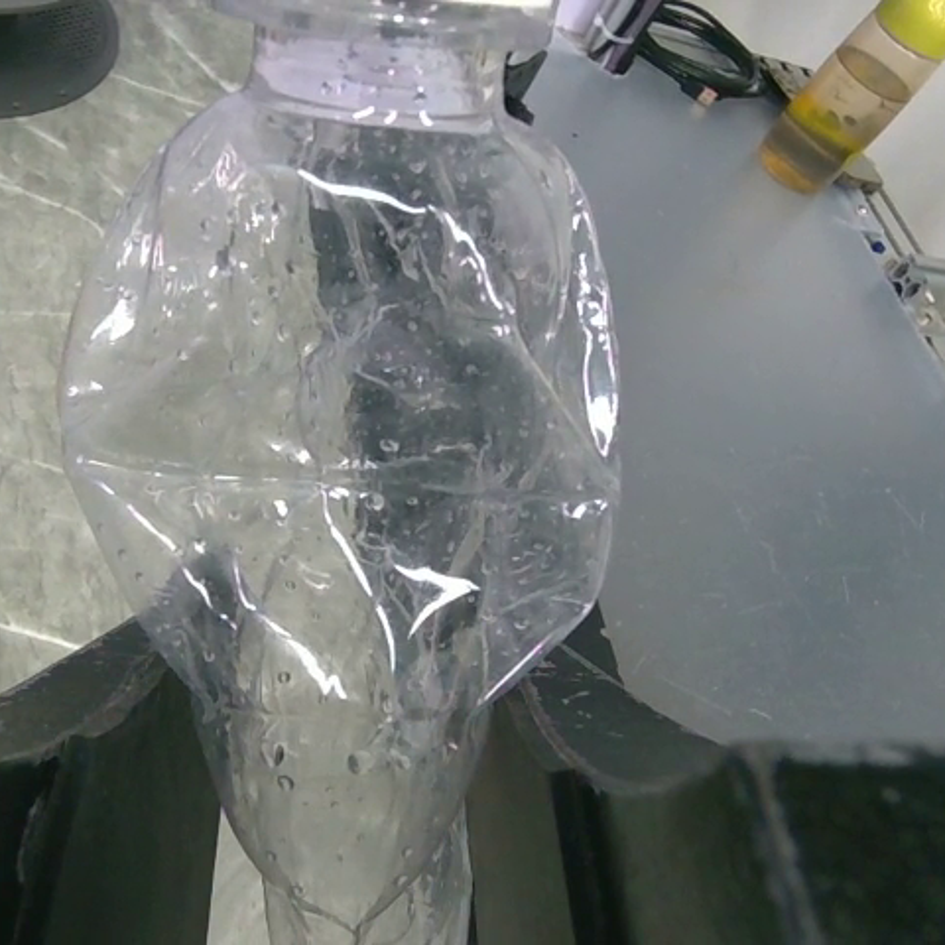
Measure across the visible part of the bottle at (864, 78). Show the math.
Actual span ≈ 6.8 cm
Opposite edges: (836, 53), (899, 109)
Apparent span = √((899 - 836)² + (109 - 53)²) = 84 px
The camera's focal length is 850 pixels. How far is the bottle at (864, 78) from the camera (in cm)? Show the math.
Distance from the camera = focal length · actual span / apparent span = 850 · 6.8 / 84 = 68.8 cm
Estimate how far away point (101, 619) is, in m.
0.353
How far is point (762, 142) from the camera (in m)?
0.751
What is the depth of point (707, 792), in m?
0.038
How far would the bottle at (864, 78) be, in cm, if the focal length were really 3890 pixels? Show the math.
Distance from the camera = focal length · actual span / apparent span = 3890 · 6.8 / 84 = 314.9 cm
